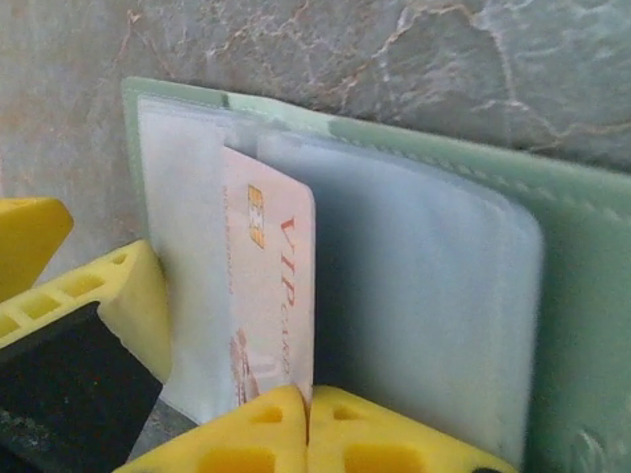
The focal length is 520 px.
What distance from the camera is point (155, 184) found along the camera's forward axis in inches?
6.36

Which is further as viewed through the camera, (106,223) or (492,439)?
(106,223)

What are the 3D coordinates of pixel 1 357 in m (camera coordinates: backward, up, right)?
(-0.114, -0.027, -0.070)

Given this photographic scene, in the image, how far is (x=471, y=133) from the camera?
2.99 inches

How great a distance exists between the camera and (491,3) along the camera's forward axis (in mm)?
70

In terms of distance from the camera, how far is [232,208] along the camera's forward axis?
12.0 cm

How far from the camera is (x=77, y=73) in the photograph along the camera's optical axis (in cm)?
25.0

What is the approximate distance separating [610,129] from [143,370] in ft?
0.414

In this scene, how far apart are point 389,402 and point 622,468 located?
37 mm

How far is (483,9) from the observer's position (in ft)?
0.234

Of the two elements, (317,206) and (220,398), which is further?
(220,398)

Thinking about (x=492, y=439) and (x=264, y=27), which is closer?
(x=492, y=439)

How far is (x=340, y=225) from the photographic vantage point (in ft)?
0.311

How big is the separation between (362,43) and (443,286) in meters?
0.045

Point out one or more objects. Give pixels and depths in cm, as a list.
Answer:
- wallet (594, 288): 6.3 cm
- pink card (273, 288): 10.4 cm

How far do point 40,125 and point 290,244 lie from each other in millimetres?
318

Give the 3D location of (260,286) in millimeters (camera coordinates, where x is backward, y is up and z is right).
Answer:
(-111, -11, -12)

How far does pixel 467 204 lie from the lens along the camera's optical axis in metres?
0.072
